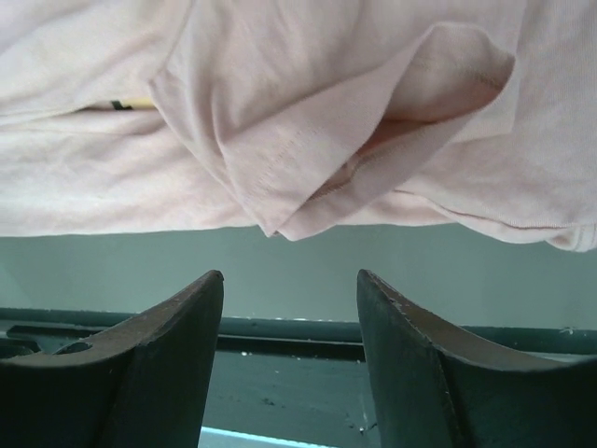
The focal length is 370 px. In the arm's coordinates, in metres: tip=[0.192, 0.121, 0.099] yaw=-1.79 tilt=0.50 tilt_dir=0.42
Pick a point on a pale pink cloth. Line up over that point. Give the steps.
Pale pink cloth: at (312, 116)
Spot straight below the gripper: (319, 224)
Gap right in the picture ≈ -0.006 m
Gap up in the picture ≈ 0.055 m
Picture right, in the arm's axes = (cos(yaw), sin(yaw)) = (cos(-1.79), sin(-1.79)) = (-0.217, -0.976)
Picture up, in the arm's axes = (-sin(yaw), cos(yaw)) = (0.976, -0.217)
Move = gap right · picture right + gap up · picture up = -0.006 · (-0.217, -0.976) + 0.055 · (0.976, -0.217) = (0.055, -0.006) m
New position = tip + move = (0.192, 0.121) + (0.055, -0.006) = (0.247, 0.115) m
Distance to move = √(0.055² + (-0.006)²) = 0.055 m
Lined up before moving (within 0.02 m)? 0.055 ≥ 0.02, so no
